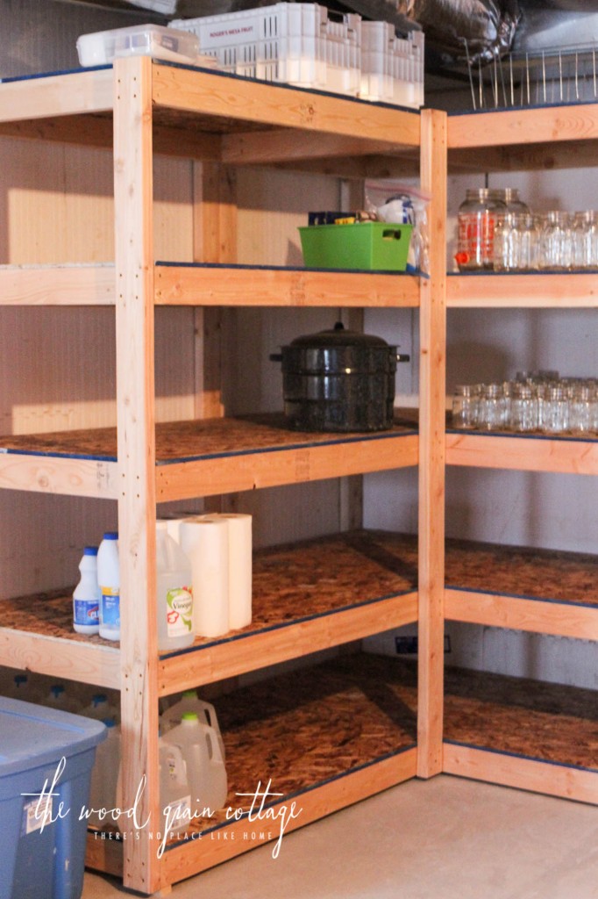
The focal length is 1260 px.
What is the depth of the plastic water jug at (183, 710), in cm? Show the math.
Endpoints: (159, 717), (225, 756)
Physical size ≈ 23.1 cm
Size in the image = √((225 - 159)² + (756 - 717)²) = 77 px
Distance = focal length · physical size / size in the image = 1260 · 23.1 / 77 = 378.0 cm
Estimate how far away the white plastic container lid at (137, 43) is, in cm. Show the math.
Endpoints: (78, 60), (214, 60)
Physical size ≈ 35.4 cm
Size in the image = 214 - 78 = 136 px
Distance = focal length · physical size / size in the image = 1260 · 35.4 / 136 = 328.0 cm
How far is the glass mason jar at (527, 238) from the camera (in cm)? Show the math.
Endpoints: (528, 212), (529, 271)
Physical size ≈ 18.9 cm
Size in the image = √((529 - 528)² + (271 - 212)²) = 59 px
Distance = focal length · physical size / size in the image = 1260 · 18.9 / 59 = 403.6 cm
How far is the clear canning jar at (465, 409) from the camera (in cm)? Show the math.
Endpoints: (466, 385), (464, 429)
Physical size ≈ 15.0 cm
Size in the image = √((466 - 464)² + (429 - 385)²) = 44 px
Distance = focal length · physical size / size in the image = 1260 · 15.0 / 44 = 429.5 cm
